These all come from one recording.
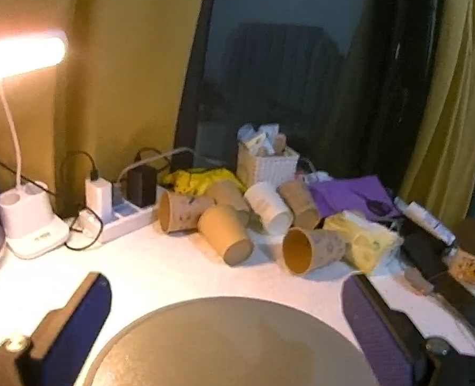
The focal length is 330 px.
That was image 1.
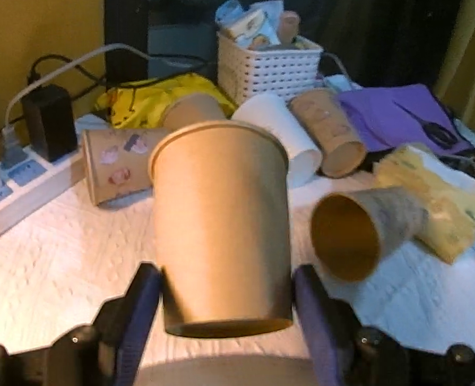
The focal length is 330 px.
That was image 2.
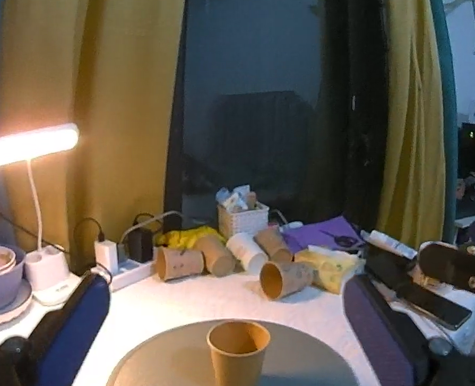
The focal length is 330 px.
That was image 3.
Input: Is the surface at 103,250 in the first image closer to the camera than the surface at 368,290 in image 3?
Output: no
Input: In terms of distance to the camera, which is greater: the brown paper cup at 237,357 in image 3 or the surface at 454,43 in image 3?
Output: surface at 454,43 in image 3
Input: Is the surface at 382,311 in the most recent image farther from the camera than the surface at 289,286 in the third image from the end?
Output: no
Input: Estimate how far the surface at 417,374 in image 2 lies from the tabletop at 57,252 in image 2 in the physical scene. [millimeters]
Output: 263
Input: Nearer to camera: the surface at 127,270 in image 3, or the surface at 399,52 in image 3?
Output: surface at 127,270 in image 3
